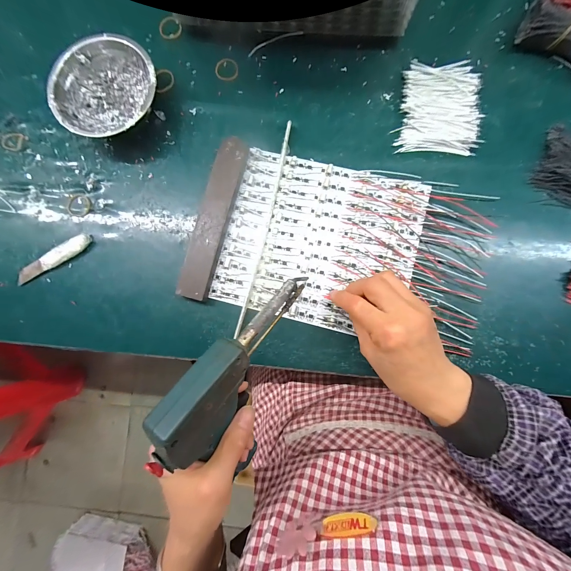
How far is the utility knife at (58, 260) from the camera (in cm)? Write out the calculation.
Edge pixels: (17, 278), (91, 237)
Physical size across the line of sight ≈ 10.5 cm
Apparent size = √((91 - 17)² + (278 - 237)²) = 85 px
Focal length ≈ 250 px
Depth = focal length × physical size / apparent size = 250 × 10.5 / 85 = 30.9 cm
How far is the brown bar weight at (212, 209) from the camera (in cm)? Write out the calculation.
Edge pixels: (236, 138), (189, 299)
Physical size across the line of sight ≈ 20.4 cm
Apparent size = √((236 - 189)² + (299 - 138)²) = 168 px
Depth = focal length × physical size / apparent size = 250 × 20.4 / 168 = 30.4 cm
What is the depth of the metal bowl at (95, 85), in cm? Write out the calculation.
Edge pixels: (46, 85), (156, 85)
Physical size across the line of sight ≈ 13.7 cm
Apparent size = 156 - 46 = 110 px
Depth = focal length × physical size / apparent size = 250 × 13.7 / 110 = 31.1 cm
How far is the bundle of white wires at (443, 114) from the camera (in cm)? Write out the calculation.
Edge pixels: (463, 60), (463, 156)
Physical size across the line of sight ≈ 11.9 cm
Apparent size = 156 - 60 = 96 px
Depth = focal length × physical size / apparent size = 250 × 11.9 / 96 = 31.0 cm
